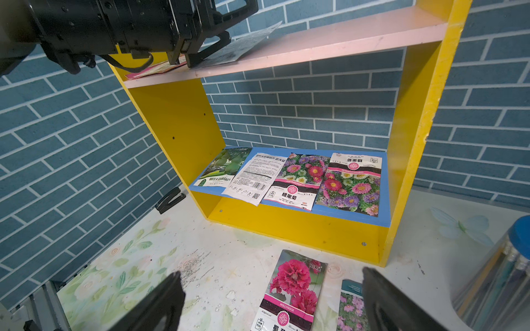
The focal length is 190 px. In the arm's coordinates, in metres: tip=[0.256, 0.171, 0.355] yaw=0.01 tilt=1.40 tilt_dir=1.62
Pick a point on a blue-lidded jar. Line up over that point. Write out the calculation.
Blue-lidded jar: at (479, 306)
Going straight down, the gripper lands: below the picture
Offset right in the picture ≈ 0.263 m
Offset up in the picture ≈ 0.068 m
Picture right, in the arm's axes = (cos(yaw), sin(yaw)) = (cos(0.01), sin(0.01)) = (1.000, 0.010)
Picture up, in the arm's axes = (-sin(yaw), cos(yaw)) = (-0.010, 1.000)
Move = offset right × picture right + offset up × picture up = 0.263 × (1.000, 0.010) + 0.068 × (-0.010, 1.000) = (0.262, 0.071) m
Goal = tip + move = (0.256, 0.171) + (0.262, 0.071) = (0.518, 0.242) m
Distance to move = √(0.262² + 0.071²) = 0.271 m
Lined up before moving (within 0.02 m)? 0.271 ≥ 0.02, so no
